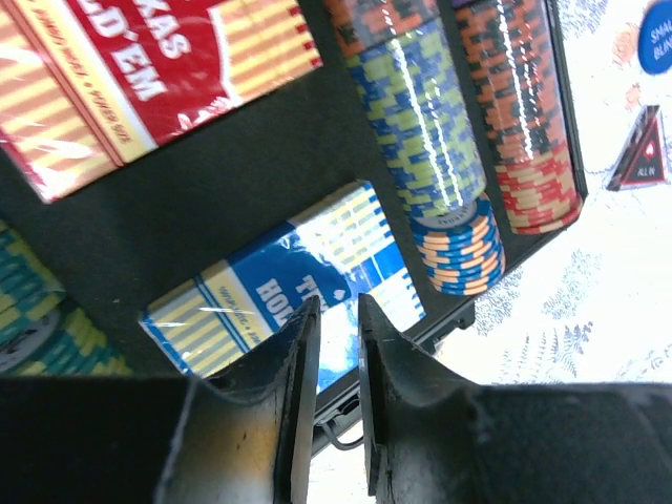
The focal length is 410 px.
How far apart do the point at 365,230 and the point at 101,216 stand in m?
0.086

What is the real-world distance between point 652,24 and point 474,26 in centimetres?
22.2

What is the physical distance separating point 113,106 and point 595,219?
1.078 ft

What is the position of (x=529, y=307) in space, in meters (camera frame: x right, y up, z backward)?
(0.139, -0.040, -0.304)

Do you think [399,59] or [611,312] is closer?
[399,59]

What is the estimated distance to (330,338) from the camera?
0.513 ft

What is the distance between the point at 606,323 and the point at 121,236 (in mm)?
382

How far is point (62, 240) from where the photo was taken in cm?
11.8

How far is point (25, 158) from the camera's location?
10.4 centimetres

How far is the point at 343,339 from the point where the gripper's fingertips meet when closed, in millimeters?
17

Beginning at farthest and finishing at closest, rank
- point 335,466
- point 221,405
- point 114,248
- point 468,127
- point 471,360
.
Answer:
point 471,360, point 335,466, point 468,127, point 114,248, point 221,405

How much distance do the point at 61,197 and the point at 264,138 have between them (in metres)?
0.061

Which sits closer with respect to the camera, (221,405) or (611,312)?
(221,405)

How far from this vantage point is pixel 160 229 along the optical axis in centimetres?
13.0

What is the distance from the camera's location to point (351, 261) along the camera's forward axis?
15.2cm

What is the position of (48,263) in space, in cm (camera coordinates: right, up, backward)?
(-8.5, -0.3, -11.8)

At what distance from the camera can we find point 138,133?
0.373 feet

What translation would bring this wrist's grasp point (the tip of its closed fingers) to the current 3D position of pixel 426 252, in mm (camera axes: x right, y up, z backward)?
(38, 20, -27)

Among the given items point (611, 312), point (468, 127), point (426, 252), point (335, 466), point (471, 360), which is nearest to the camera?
point (468, 127)

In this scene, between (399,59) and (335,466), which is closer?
(399,59)

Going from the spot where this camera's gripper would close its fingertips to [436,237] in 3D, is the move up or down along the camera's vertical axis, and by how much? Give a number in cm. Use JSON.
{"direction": "up", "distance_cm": 2.6}

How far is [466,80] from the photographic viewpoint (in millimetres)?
167

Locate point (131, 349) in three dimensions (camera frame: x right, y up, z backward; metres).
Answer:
(-0.069, -0.032, -0.134)

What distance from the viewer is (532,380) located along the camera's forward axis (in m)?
0.328

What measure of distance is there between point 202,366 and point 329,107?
100 millimetres

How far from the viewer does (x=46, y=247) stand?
11.7 cm

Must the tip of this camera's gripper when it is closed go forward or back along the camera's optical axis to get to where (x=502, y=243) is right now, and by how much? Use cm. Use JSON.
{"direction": "forward", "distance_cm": 4.9}
